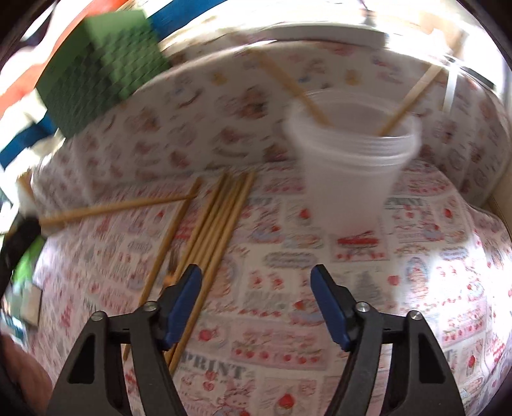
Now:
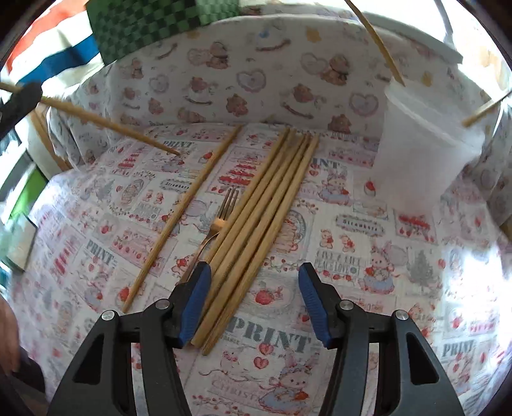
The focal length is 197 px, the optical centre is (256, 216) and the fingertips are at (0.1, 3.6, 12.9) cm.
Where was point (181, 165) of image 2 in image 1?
[142, 225]
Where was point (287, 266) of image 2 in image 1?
[221, 308]
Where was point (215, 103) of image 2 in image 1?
[161, 160]
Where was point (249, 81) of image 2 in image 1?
[181, 136]
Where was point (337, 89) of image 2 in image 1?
[258, 121]
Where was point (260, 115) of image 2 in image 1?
[202, 163]
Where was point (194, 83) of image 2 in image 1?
[139, 147]
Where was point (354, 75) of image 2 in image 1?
[271, 102]
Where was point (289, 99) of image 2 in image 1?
[220, 144]
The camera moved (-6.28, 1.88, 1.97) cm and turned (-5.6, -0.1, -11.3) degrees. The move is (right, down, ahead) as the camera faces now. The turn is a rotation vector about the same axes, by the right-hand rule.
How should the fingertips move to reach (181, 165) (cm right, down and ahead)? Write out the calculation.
Same point in image 1: (142, 225)
Lens distortion: too large to triangulate
Estimated depth ≈ 20.6 cm
Right of the camera ≈ -8.4 cm
Down from the camera ≈ -5.7 cm
Offset = (right, down, depth) - fingertips = (-8.4, -5.7, 20.6) - (0.1, 3.6, 12.9) = (-8.5, -9.3, 7.7) cm
Between the fingers? no
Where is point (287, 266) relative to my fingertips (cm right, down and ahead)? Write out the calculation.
Same point in image 1: (221, 308)
Lens distortion: too large to triangulate
Estimated depth ≈ 13.3 cm
Right of the camera ≈ 2.2 cm
Down from the camera ≈ 3.5 cm
Offset = (right, down, depth) - fingertips = (2.2, 3.5, 13.3) - (0.1, 3.6, 12.9) = (2.1, -0.1, 0.4) cm
Between the fingers? maybe
